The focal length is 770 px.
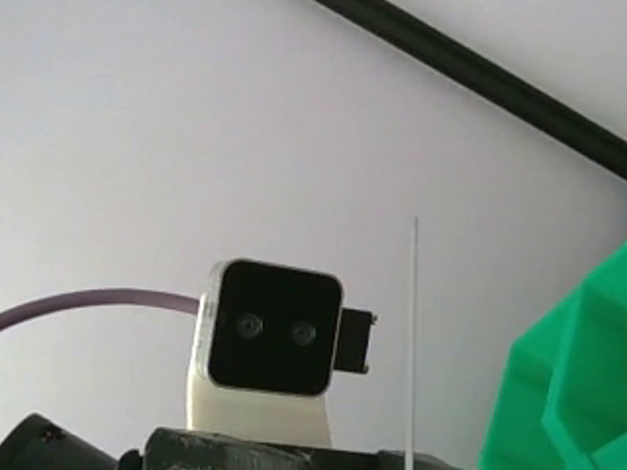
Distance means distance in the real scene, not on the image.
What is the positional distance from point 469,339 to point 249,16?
0.43m

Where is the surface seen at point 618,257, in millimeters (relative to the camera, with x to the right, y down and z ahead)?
(243, 17, 589)

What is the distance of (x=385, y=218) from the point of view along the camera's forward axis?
2.697 feet

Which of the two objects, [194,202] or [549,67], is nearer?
[194,202]

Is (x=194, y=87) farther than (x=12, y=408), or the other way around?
(x=194, y=87)

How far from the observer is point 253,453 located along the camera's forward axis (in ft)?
0.56

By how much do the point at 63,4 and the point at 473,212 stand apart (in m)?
0.48

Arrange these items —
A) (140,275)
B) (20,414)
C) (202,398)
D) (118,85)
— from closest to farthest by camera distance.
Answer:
(202,398) < (20,414) < (140,275) < (118,85)

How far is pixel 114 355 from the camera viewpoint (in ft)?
2.37

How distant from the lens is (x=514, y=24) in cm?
82.5

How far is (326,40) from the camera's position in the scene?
0.89m

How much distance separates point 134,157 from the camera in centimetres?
79.7

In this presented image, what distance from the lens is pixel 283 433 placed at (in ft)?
0.82

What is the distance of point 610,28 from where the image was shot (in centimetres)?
76.5

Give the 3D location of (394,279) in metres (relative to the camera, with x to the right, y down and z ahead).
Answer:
(0.086, 0.047, 0.799)

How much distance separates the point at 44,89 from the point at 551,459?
60.7 centimetres

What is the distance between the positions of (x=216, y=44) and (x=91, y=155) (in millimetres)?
185

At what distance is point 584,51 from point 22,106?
57.6 cm

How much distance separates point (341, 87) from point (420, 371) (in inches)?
12.89

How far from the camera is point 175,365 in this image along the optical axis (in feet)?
2.39

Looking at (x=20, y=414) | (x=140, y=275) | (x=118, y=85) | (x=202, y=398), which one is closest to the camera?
(x=202, y=398)

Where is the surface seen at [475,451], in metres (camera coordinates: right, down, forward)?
(0.164, 0.219, 0.748)

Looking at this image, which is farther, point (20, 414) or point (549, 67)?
point (549, 67)
